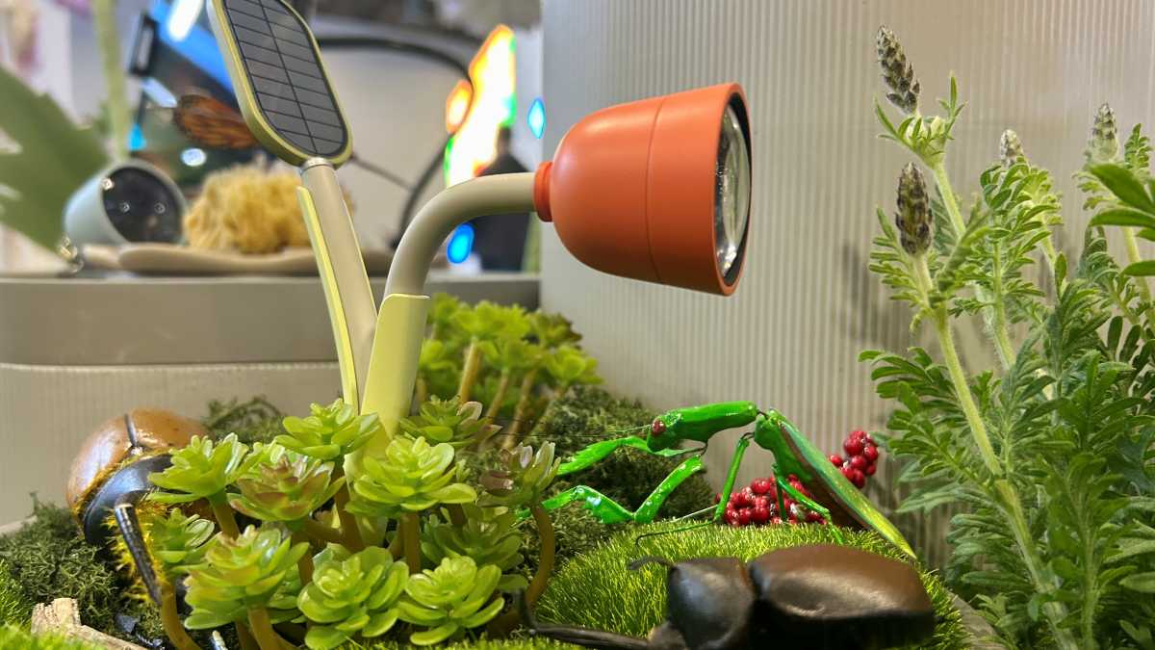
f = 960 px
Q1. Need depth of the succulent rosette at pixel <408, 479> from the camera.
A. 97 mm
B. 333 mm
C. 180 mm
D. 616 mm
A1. B

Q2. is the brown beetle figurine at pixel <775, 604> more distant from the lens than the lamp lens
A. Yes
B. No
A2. B

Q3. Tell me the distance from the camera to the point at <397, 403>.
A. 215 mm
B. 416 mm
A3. B

